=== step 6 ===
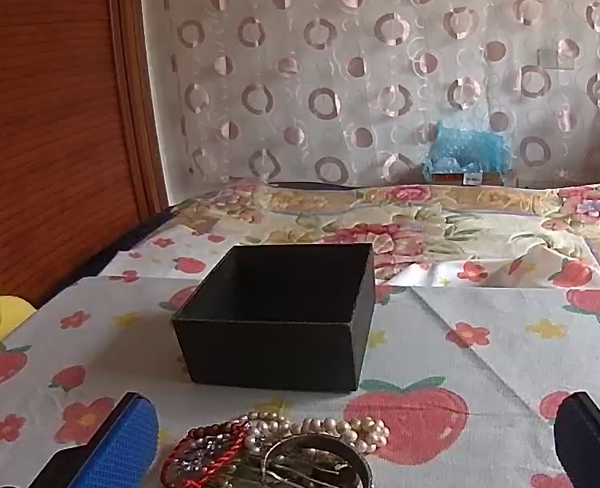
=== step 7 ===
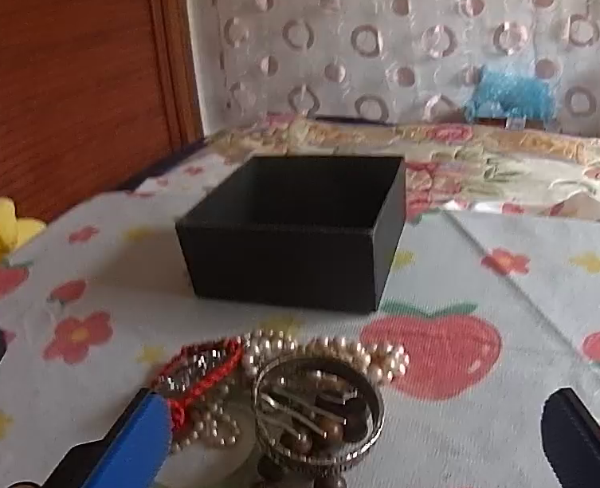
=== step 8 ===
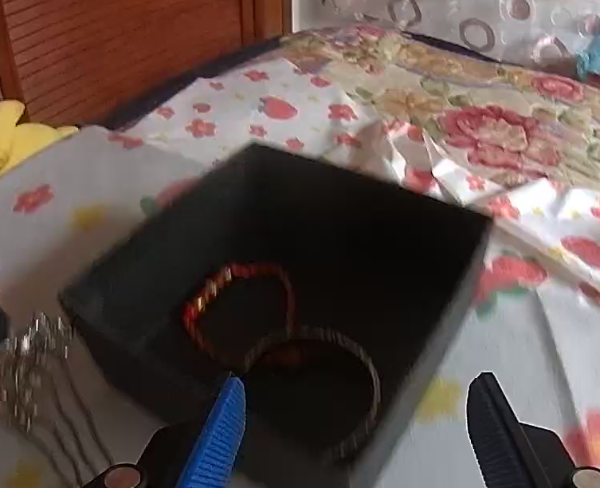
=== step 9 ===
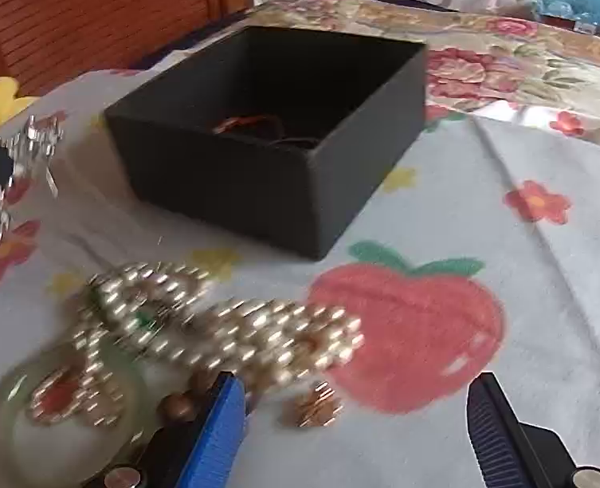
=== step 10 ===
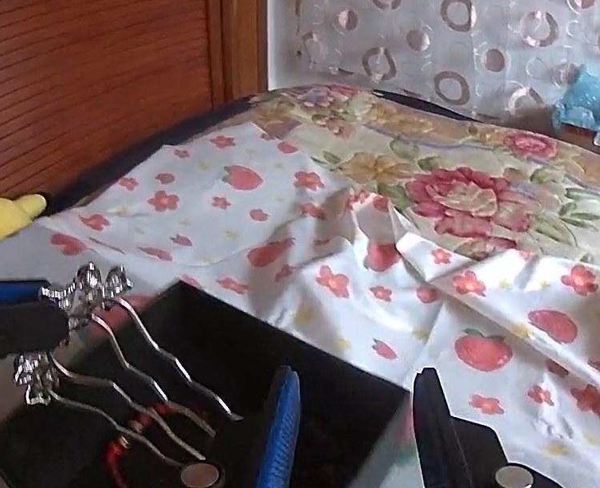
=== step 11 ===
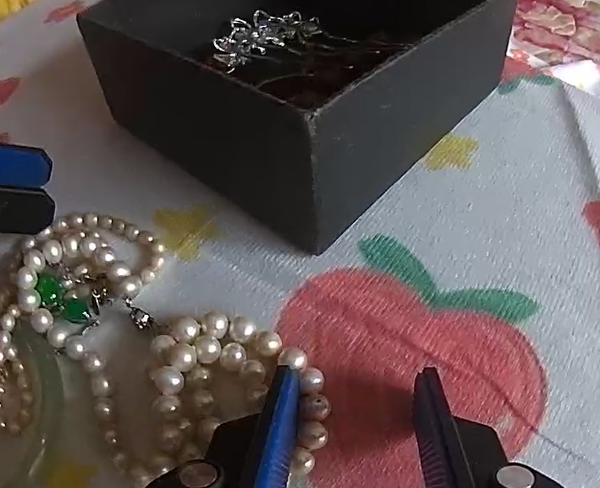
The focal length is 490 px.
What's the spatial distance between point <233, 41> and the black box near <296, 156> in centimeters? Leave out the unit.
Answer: 12.3
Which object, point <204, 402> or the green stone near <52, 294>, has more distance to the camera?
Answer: green stone near <52, 294>
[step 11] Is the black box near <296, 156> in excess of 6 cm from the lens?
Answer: Yes.
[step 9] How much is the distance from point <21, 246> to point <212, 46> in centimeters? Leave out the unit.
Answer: 16.4
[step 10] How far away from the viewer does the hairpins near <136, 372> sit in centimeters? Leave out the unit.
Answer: 22.1
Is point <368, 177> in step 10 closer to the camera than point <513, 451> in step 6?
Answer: No.
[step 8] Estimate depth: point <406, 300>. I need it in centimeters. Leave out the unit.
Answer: 21.9
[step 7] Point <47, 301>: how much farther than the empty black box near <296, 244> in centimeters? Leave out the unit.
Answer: 7.2
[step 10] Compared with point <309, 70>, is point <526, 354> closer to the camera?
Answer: Yes.
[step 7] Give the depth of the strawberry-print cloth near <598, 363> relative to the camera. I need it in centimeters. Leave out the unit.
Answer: 22.2
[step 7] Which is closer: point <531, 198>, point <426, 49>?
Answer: point <531, 198>
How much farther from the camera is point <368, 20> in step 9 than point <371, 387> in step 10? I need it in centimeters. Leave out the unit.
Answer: 104.8
